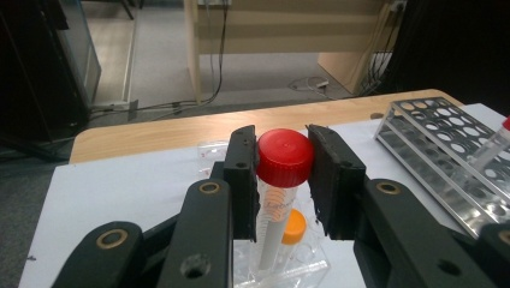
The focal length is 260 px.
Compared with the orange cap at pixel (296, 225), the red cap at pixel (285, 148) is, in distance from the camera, closer.
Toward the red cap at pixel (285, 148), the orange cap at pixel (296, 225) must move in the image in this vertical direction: up.
